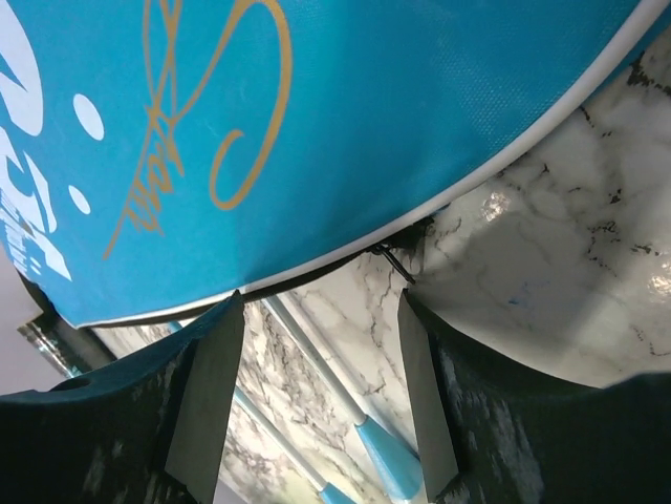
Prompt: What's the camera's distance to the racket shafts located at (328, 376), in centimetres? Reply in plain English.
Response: In camera coordinates, the racket shafts located at (328, 376) has a depth of 21.7cm.

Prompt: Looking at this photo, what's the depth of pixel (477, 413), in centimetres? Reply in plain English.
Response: Pixel (477, 413) is at a depth of 7.0cm.

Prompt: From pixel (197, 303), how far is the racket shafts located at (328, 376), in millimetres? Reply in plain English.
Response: The distance separating pixel (197, 303) and the racket shafts located at (328, 376) is roughly 78mm.

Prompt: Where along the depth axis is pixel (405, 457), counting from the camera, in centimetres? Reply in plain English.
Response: The distance from the camera to pixel (405, 457) is 21.2cm.

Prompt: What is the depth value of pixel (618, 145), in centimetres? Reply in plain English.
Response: Along the camera's viewing axis, pixel (618, 145) is 8.6cm out.

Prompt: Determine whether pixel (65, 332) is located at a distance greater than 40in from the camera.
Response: No

